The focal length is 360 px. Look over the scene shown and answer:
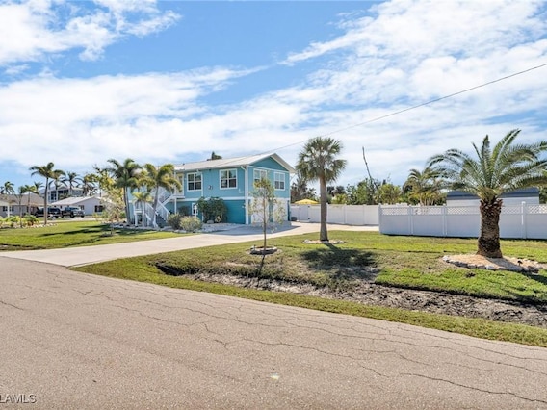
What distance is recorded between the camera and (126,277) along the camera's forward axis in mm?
10632

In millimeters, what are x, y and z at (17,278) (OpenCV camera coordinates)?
(-7131, 2058, 10162)

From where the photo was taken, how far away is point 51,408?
3.41 meters

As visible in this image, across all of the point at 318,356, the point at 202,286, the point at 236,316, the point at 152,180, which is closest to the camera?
the point at 318,356

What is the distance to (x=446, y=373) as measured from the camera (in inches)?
162

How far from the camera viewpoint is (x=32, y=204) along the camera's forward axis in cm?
6673

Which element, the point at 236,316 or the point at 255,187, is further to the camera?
the point at 255,187

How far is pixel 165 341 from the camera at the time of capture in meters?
5.18

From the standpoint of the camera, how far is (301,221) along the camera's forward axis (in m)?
35.4

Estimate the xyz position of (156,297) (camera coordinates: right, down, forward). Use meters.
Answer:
(-2.57, 2.05, 7.98)

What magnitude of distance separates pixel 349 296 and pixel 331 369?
4.29 m

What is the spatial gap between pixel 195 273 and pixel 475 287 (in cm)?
783

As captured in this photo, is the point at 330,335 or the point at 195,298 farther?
the point at 195,298

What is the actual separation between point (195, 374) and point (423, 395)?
2.43 meters

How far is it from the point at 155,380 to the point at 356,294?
5600 millimetres

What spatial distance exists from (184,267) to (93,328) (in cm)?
637

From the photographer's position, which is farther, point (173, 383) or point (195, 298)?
point (195, 298)

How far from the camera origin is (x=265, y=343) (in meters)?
5.12

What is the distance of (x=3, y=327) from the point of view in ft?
18.9

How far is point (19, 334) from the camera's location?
5423 millimetres

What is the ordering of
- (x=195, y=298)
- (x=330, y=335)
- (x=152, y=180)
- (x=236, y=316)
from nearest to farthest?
(x=330, y=335)
(x=236, y=316)
(x=195, y=298)
(x=152, y=180)

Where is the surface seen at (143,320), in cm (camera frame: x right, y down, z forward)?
(-224, 198, 623)

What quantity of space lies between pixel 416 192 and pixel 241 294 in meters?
9.25
